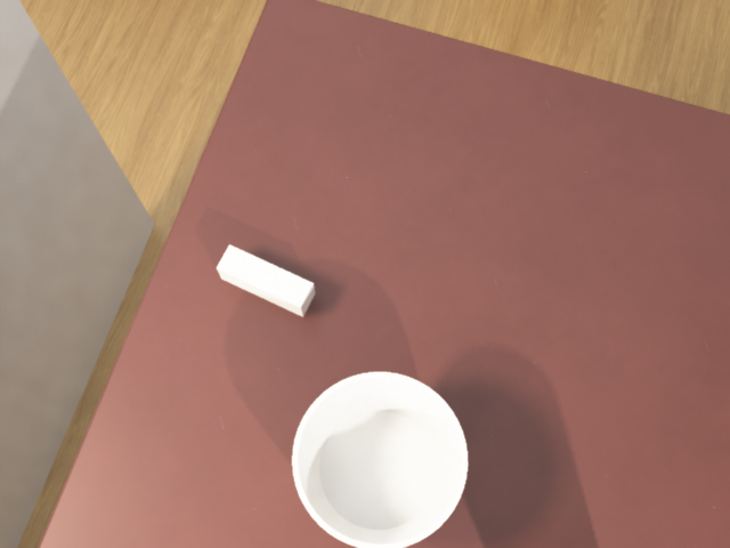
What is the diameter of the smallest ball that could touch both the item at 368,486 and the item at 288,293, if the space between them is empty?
around 7.4 cm
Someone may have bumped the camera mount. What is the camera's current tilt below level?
around 72°
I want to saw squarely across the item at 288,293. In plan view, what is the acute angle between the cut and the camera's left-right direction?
around 65°
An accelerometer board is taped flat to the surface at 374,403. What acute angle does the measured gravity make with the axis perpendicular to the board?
around 77°
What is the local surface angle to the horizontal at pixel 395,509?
around 0°
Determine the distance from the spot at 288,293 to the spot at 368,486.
around 14.7 cm
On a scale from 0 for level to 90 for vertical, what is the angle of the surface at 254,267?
around 0°
